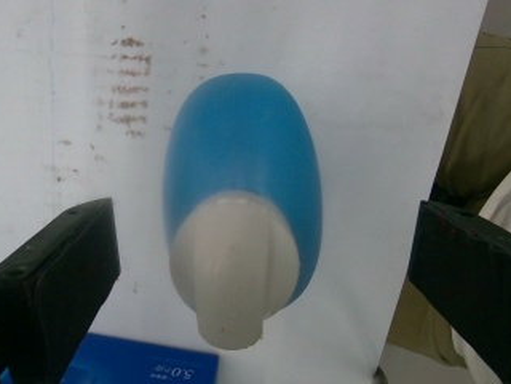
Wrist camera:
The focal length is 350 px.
Q: Can you estimate how wide the white cap at [233, 277] actually is?
A: 11 mm
B: 48 mm
C: 18 mm
D: 29 mm
A: D
Q: Report the depth value at the white cap at [233, 277].
A: 48 mm
B: 32 mm
C: 73 mm
D: 21 mm
A: C
